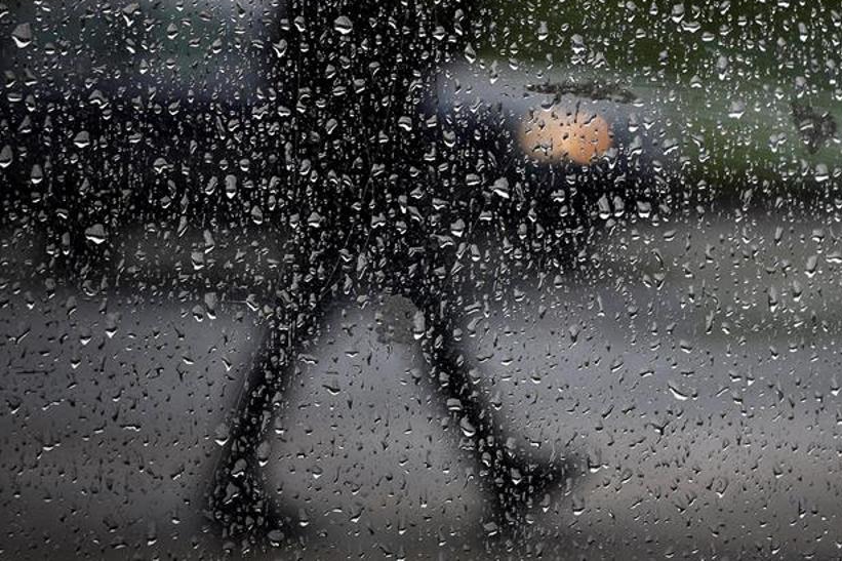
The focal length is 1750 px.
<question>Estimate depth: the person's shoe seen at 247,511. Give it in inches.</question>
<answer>About 171.0 in.</answer>
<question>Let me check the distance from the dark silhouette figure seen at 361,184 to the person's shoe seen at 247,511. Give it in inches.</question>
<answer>They're about 33.8 in apart.</answer>
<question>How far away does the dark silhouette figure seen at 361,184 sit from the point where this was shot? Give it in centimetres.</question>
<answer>The dark silhouette figure seen at 361,184 sits about 435.8 cm away.</answer>
